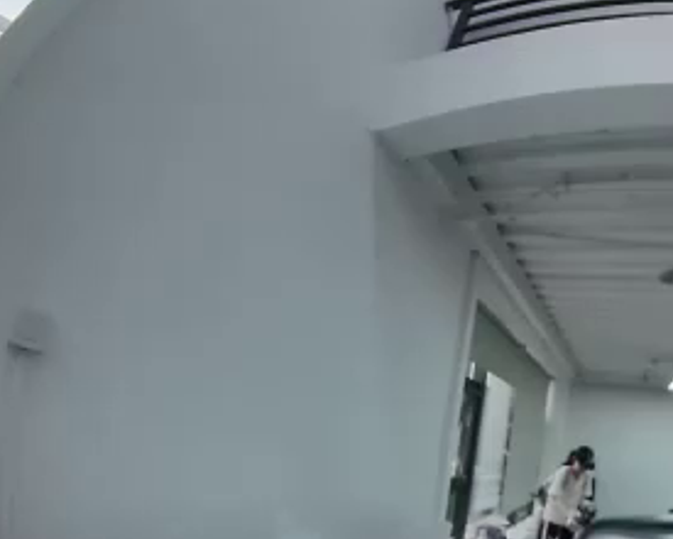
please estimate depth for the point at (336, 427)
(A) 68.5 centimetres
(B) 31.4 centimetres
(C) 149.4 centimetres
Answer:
(C)
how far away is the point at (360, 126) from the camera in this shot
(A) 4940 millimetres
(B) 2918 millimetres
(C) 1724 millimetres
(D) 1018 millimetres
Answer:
(C)
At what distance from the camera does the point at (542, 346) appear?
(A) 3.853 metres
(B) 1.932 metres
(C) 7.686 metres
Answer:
(A)
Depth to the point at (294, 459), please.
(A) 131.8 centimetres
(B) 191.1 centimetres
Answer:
(A)
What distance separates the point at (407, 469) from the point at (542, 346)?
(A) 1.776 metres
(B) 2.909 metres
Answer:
(B)
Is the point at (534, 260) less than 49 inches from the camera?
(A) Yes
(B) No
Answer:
(B)
